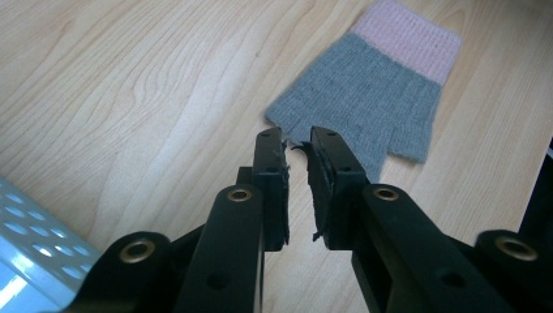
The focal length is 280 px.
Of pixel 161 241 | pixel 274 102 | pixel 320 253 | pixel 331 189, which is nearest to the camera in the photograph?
pixel 161 241

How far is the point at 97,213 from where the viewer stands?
0.17 m

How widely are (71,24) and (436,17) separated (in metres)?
0.30

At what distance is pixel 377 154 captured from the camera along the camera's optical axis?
20.4 cm

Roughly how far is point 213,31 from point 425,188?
0.20 meters

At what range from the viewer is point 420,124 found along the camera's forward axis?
0.22m

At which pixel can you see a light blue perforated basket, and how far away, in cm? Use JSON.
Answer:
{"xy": [33, 260], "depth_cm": 9.0}

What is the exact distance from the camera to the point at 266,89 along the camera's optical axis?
21.1cm

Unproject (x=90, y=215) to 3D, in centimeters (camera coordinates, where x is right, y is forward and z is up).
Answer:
(-11.2, 16.9, -3.6)

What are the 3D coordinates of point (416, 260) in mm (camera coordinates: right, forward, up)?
(27, 54, -20)

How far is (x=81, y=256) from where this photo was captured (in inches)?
5.36

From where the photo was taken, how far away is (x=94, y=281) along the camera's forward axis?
0.174ft

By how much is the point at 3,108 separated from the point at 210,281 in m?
0.21

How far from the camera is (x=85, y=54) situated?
20.0 centimetres

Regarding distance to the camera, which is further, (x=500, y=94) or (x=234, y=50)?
(x=500, y=94)

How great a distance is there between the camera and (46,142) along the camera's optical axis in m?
0.18

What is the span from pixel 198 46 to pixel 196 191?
11.1cm

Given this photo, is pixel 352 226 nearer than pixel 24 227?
Yes
